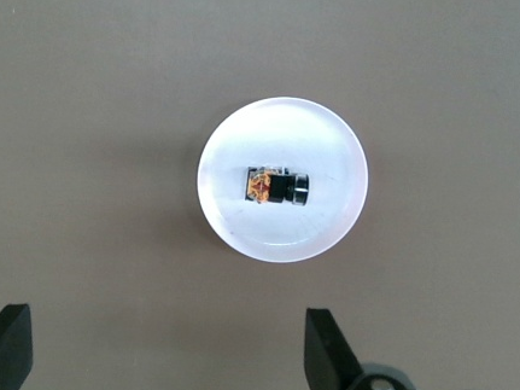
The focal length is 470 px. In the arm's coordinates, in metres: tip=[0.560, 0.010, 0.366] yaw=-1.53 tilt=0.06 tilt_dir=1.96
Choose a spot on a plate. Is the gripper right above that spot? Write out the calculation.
Plate: pixel (285, 134)
Where the gripper would land: (207, 160)
Gap right in the image ≈ 0.086 m
Gap up in the image ≈ 0.028 m
Image right, in the arm's axes = (cos(yaw), sin(yaw)) = (cos(-1.53), sin(-1.53)) = (0.041, -0.999)
Image up, in the arm's axes = (-sin(yaw), cos(yaw)) = (0.999, 0.041)
Move = gap right × image right + gap up × image up = 0.086 × (0.041, -0.999) + 0.028 × (0.999, 0.041) = (0.031, -0.085) m
Target = tip + move = (0.560, 0.010) + (0.031, -0.085) = (0.591, -0.075) m
Distance to move = √(0.031² + (-0.085)²) = 0.090 m
Lined up (within 0.02 m)? 0.090 ≥ 0.02, so no
